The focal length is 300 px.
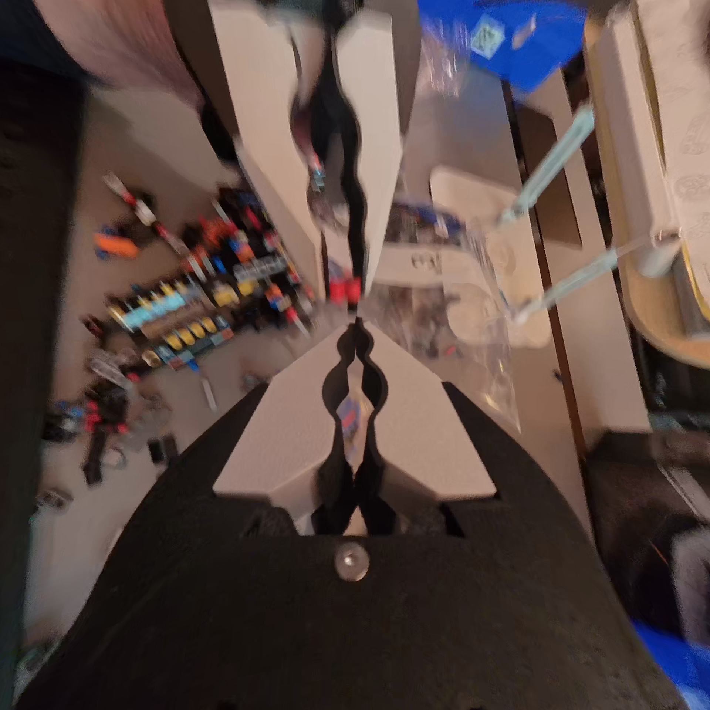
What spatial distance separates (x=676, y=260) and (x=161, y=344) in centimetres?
33.2

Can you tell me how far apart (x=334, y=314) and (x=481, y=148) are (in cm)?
35.5

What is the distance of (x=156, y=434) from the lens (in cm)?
20.9

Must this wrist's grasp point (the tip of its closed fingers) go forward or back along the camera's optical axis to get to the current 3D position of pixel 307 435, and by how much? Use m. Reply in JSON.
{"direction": "back", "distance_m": 0.076}

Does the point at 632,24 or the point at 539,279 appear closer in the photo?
the point at 632,24

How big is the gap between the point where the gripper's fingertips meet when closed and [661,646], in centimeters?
37.3

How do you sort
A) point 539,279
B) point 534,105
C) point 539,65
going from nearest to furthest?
point 539,279
point 539,65
point 534,105

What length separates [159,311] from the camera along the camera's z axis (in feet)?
0.663

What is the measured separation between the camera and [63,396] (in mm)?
194

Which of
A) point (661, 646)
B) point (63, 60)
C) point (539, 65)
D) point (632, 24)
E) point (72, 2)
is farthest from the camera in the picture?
point (539, 65)

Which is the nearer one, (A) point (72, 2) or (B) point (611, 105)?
(A) point (72, 2)

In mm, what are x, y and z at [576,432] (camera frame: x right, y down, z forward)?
(277, 97, 373)

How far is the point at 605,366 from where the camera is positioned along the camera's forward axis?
0.424 meters

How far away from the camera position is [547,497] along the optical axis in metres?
0.063

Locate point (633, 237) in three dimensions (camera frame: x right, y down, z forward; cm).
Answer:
(18.6, -7.8, 19.9)

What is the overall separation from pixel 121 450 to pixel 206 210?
0.199 metres

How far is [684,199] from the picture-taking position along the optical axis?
18.4cm

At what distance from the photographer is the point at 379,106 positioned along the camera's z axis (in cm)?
12.0

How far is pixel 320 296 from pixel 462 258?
0.626ft

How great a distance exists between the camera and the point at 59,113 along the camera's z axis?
21.3 centimetres

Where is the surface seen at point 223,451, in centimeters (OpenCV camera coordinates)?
(-3.2, 2.3, 7.2)

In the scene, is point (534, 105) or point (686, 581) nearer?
point (686, 581)

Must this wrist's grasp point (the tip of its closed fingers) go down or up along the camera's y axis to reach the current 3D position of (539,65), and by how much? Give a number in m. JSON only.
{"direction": "up", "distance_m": 0.424}

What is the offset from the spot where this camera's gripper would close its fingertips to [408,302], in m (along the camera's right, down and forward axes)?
(0.053, -0.038, 0.145)

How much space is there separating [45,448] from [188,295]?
0.127 metres

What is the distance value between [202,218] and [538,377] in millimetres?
401

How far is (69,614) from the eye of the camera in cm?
17.4
